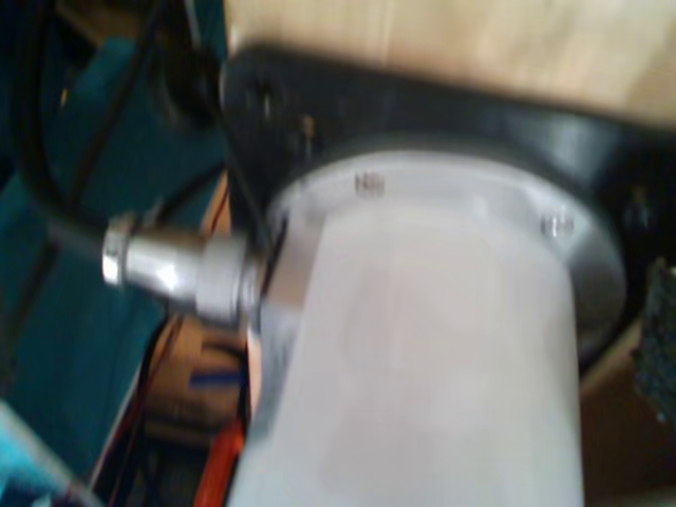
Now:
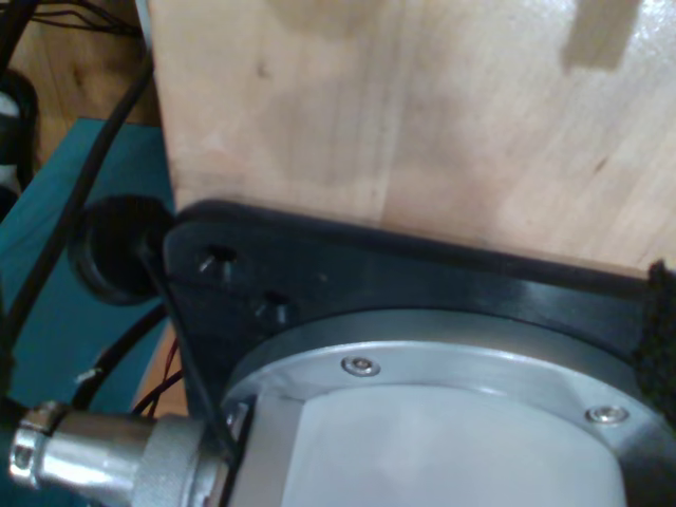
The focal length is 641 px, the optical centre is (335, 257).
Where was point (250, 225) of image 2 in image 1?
[287, 60]
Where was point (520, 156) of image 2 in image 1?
[491, 0]
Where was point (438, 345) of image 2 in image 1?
[429, 166]
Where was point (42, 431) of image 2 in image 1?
[125, 235]
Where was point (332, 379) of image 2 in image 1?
[346, 200]
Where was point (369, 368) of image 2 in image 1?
[375, 189]
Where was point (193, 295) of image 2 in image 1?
[241, 125]
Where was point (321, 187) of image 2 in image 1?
[342, 29]
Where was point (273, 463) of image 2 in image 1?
[299, 260]
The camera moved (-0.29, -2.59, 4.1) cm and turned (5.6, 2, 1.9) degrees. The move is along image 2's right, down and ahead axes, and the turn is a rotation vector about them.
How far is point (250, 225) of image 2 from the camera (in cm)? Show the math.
Same point in image 1: (287, 60)
Lens distortion: small
With the camera's turn undone = (287, 60) rotated by (-5.6, -2, -1.9) degrees = (261, 128)
Disparity in y = 128 - 225 = -97 px
Pixels from centre = 128 - 257 = -129 px
Depth = (focal length * move down - pixels from centre * move ahead) / disparity = (641 * (-2.59) - (-129) * 4.1) / (-97) = (-1660.19 - (-528.9)) / (-97) = -1131.29 / (-97) = 11.7 cm
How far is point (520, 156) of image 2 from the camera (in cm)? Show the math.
Same point in image 1: (491, 0)
Lens distortion: small
With the camera's turn undone = (491, 0) rotated by (-5.6, -2, -1.9) degrees = (455, 67)
Disparity in y = 67 - 156 = -89 px
Pixels from centre = 67 - 257 = -190 px
Depth = (focal length * move down - pixels from centre * move ahead) / disparity = (641 * (-2.59) - (-190) * 4.1) / (-89) = (-1660.19 - (-779)) / (-89) = -881.19 / (-89) = 9.9 cm
